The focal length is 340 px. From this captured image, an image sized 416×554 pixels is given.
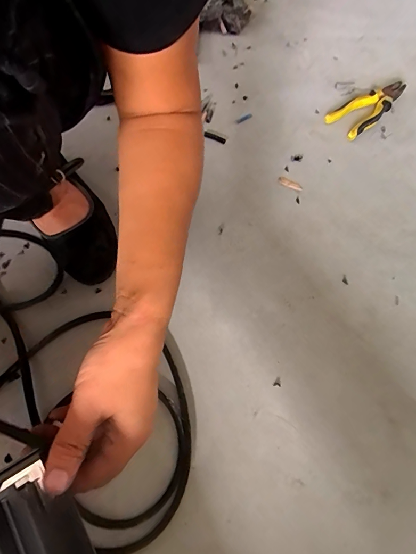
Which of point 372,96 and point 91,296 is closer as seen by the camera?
point 91,296

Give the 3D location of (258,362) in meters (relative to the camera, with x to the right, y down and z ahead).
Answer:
(0.066, 0.113, 0.440)

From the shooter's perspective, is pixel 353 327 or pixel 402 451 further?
pixel 353 327

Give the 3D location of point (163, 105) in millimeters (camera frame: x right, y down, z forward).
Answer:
(-36, -143, 300)

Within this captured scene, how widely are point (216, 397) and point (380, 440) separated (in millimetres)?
206

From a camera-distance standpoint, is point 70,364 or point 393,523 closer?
point 393,523

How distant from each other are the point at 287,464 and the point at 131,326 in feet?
0.899

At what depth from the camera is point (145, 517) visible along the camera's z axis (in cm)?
35.2

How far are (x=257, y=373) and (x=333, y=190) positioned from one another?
34.3 cm

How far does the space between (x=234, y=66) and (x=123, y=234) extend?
571 millimetres

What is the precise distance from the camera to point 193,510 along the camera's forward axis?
361 millimetres

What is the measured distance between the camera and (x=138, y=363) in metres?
0.233

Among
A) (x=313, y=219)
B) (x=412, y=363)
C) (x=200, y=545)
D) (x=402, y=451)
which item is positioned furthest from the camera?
(x=313, y=219)

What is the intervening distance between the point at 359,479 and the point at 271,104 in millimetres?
646

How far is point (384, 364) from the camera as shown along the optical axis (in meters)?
0.436

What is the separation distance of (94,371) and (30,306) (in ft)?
0.972

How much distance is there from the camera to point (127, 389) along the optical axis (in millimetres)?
227

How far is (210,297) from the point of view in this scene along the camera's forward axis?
48.1 cm

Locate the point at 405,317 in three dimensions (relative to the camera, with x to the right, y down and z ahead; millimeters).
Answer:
(279, 58, 468)

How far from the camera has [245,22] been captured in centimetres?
74.7

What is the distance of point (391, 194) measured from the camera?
57.5 cm

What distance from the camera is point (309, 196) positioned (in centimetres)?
57.1

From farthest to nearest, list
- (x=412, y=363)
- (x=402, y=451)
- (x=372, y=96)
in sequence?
(x=372, y=96) → (x=412, y=363) → (x=402, y=451)
